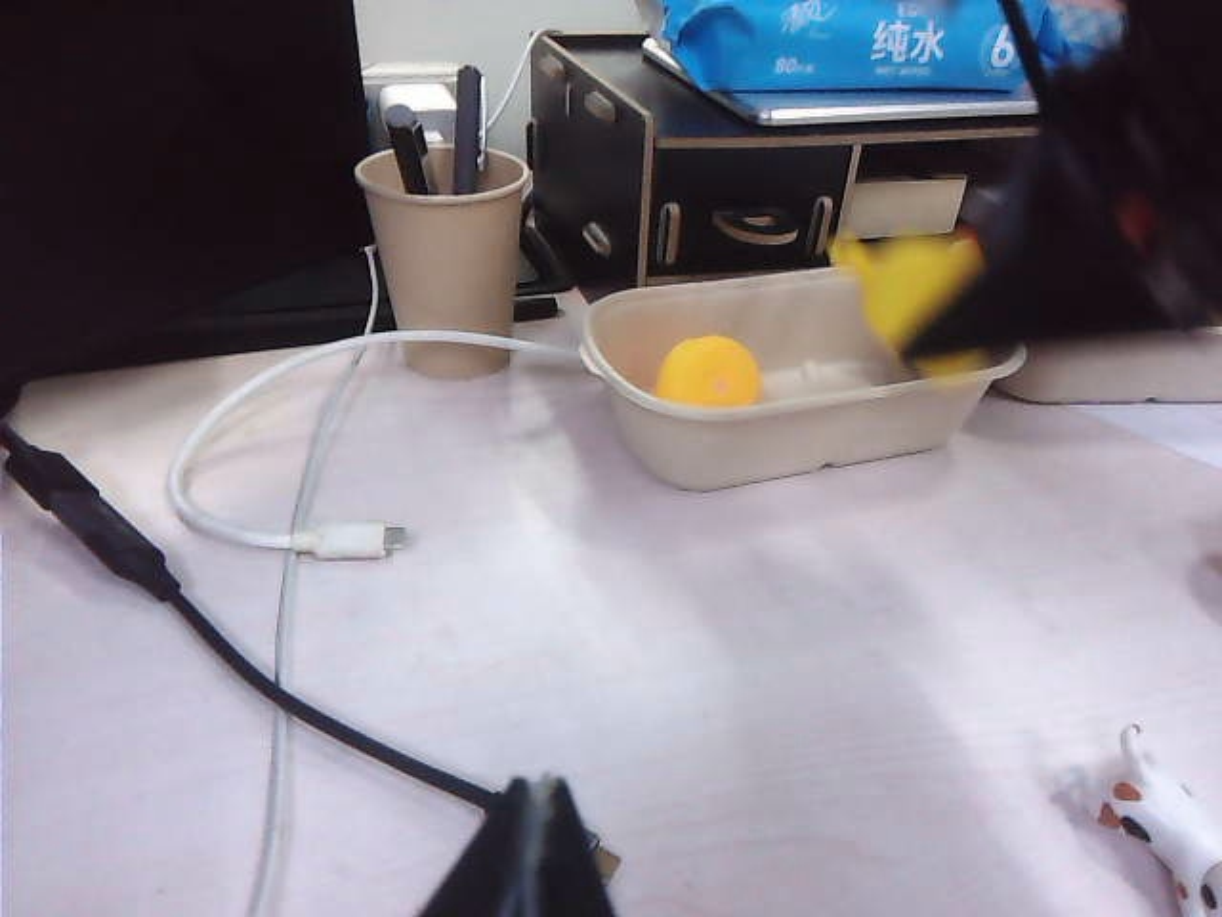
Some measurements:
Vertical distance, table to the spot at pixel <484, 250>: 6.6 cm.
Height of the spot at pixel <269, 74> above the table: 13.4 cm.
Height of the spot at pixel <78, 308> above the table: 6.5 cm.
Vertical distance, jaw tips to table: 12.7 cm.
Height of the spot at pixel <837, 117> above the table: 11.6 cm.
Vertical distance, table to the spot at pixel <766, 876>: 0.0 cm.
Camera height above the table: 21.3 cm.
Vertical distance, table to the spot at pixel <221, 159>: 10.6 cm.
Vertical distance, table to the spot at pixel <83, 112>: 13.3 cm.
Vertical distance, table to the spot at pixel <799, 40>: 14.4 cm.
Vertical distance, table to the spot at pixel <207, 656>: 0.0 cm.
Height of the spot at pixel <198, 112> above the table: 12.5 cm.
